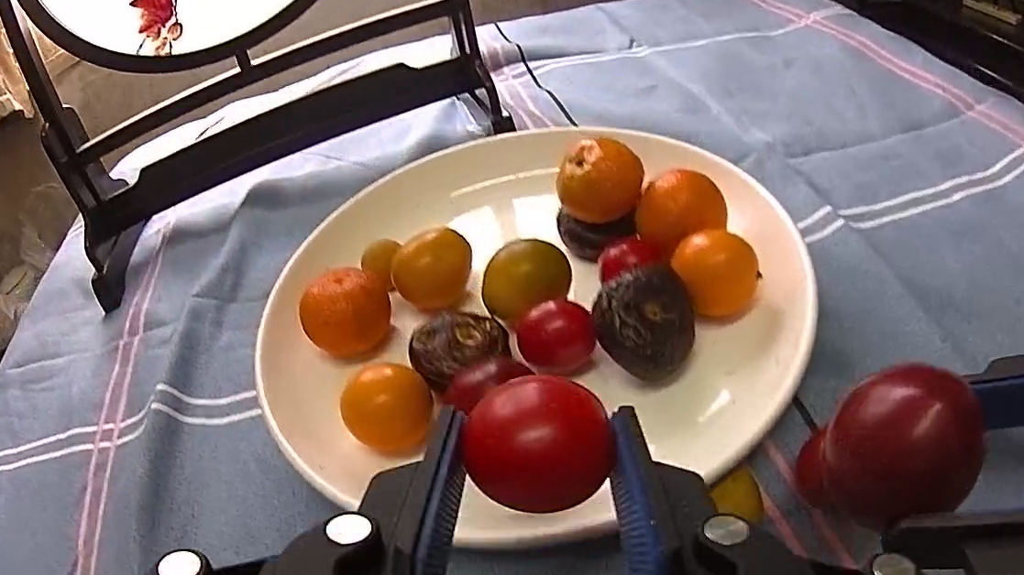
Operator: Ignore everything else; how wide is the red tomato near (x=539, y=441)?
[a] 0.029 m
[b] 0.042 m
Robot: a
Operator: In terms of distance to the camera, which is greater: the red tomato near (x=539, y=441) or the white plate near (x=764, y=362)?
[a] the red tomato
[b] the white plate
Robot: b
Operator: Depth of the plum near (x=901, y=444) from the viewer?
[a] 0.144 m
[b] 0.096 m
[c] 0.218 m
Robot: b
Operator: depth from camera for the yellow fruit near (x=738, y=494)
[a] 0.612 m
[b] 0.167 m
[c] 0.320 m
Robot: b
